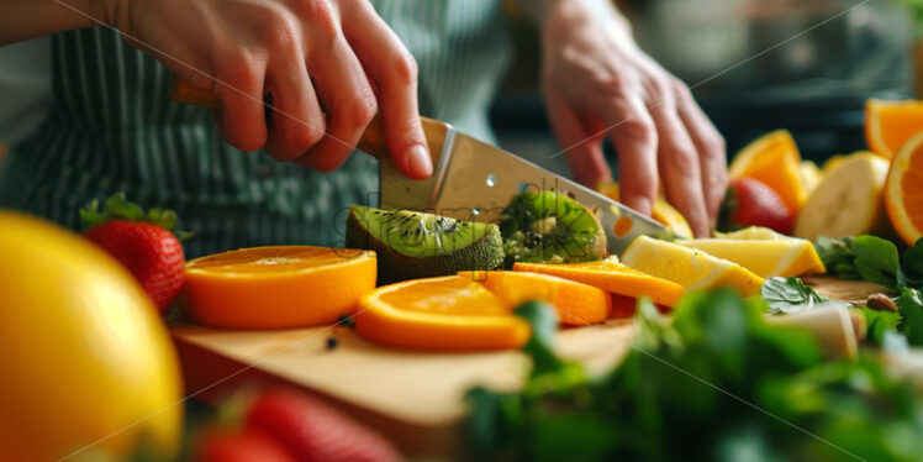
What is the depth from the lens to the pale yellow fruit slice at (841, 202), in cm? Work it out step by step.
Opposite edges: (798, 216), (883, 215)
Real span parallel to the image plane ≈ 4.0 cm
Span in the image = √((883 - 798)² + (216 - 215)²) = 85 px
Focal length ≈ 1390 px
Depth = focal length × real span / span in the image = 1390 × 4.0 / 85 = 65.4 cm
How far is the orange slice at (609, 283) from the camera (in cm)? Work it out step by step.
Opposite edges: (519, 262), (677, 301)
Real span parallel to the image plane ≈ 6.3 cm
Span in the image = √((677 - 519)² + (301 - 262)²) = 163 px
Depth = focal length × real span / span in the image = 1390 × 6.3 / 163 = 53.7 cm
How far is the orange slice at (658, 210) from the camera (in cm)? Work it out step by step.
Opposite edges: (600, 183), (693, 234)
Real span parallel to the image plane ≈ 5.1 cm
Span in the image = √((693 - 600)² + (234 - 183)²) = 106 px
Depth = focal length × real span / span in the image = 1390 × 5.1 / 106 = 66.9 cm
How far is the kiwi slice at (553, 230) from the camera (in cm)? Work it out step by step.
Opposite edges: (498, 225), (601, 225)
Real span parallel to the image plane ≈ 4.4 cm
Span in the image = 601 - 498 = 103 px
Depth = focal length × real span / span in the image = 1390 × 4.4 / 103 = 59.4 cm
